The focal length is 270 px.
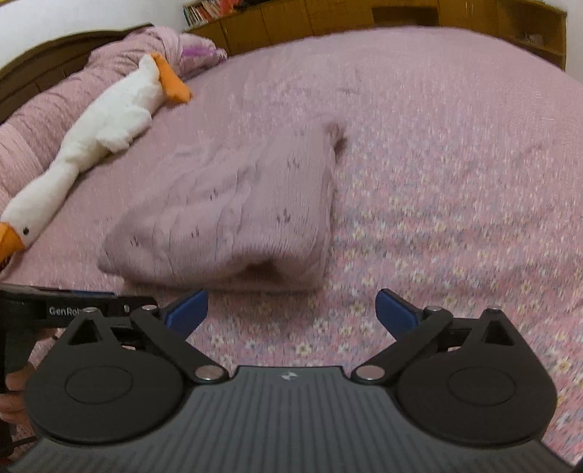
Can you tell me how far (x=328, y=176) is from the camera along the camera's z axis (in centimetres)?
21.7

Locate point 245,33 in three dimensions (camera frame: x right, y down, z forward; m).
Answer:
(-0.409, -1.730, 1.959)

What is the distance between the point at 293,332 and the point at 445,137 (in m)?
0.298

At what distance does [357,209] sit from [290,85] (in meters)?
0.493

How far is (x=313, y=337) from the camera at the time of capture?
18.1 centimetres

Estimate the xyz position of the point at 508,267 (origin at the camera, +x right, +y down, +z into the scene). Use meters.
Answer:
(0.174, 0.033, 0.164)

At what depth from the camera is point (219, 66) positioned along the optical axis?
1.326 meters

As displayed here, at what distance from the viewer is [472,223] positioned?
19.9cm

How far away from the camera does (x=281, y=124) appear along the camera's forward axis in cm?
43.8

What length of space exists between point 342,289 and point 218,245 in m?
0.096

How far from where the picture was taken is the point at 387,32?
106.5cm

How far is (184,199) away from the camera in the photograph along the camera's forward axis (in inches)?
9.80

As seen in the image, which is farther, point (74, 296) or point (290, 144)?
point (290, 144)

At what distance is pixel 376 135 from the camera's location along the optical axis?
0.338m

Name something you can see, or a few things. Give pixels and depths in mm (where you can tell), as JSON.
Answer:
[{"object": "pink bedding roll", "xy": [43, 109]}, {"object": "long white plush goose", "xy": [95, 135], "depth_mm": 594}]

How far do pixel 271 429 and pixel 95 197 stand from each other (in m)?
0.612

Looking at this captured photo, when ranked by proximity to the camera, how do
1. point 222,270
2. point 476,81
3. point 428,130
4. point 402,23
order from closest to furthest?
point 222,270, point 428,130, point 476,81, point 402,23

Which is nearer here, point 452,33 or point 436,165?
point 436,165
